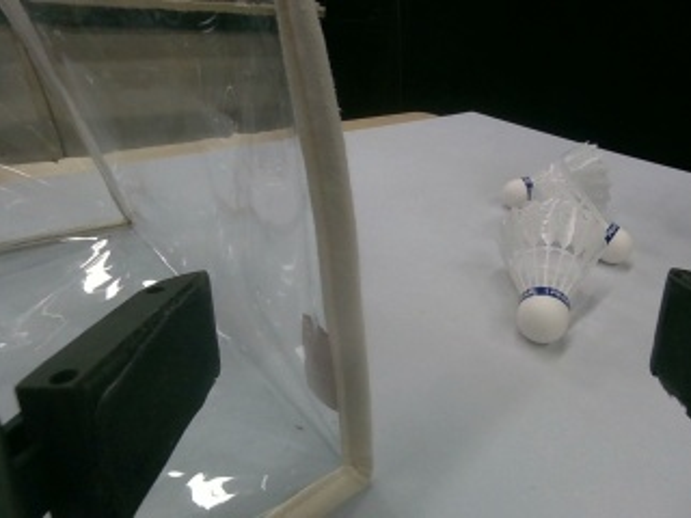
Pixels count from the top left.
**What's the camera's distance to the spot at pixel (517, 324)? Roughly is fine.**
Roughly 237 millimetres from the viewpoint.

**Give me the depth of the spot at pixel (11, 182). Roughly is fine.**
It's roughly 361 millimetres from the lens.

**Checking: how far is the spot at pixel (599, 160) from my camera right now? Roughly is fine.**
362 millimetres.

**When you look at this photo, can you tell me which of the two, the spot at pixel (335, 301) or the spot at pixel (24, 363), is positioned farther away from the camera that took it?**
The spot at pixel (24, 363) sits farther back.

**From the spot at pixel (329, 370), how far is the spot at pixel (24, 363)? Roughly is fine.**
It comes to 146 millimetres.

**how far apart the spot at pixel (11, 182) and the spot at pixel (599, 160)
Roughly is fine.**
About 448 millimetres, straight-line.

